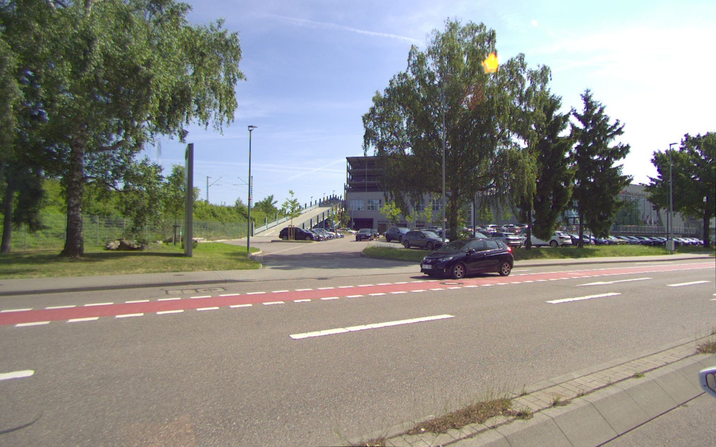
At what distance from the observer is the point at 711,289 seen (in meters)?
10.0

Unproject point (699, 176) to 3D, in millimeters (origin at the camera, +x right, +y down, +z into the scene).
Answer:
(38566, -5410, 41775)

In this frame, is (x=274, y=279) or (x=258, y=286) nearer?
(x=258, y=286)

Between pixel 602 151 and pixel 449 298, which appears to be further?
pixel 602 151

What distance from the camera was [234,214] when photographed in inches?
2680

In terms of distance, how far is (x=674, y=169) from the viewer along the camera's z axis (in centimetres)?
4421

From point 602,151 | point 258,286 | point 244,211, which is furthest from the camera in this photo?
point 244,211

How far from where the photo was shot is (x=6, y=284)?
10241 mm

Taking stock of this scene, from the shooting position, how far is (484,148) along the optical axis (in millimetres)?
21390

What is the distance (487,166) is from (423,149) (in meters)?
5.52

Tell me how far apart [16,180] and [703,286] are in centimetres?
2790

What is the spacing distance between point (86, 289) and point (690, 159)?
5781 cm

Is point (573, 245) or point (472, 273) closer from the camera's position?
point (472, 273)

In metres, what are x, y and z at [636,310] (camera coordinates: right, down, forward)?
(5.33, 1.57, 7.11)

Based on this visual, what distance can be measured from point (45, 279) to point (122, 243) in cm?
1015

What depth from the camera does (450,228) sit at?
1024 inches

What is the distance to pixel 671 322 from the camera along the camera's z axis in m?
6.17

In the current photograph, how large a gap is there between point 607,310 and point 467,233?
1906 centimetres

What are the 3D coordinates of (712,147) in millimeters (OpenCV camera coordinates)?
(40560, -8738, 42300)

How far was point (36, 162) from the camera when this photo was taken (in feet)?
52.1

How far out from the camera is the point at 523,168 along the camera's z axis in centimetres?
2247

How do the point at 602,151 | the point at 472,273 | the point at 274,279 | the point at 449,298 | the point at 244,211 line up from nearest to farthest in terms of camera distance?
the point at 449,298
the point at 274,279
the point at 472,273
the point at 602,151
the point at 244,211

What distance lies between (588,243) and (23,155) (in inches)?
1566
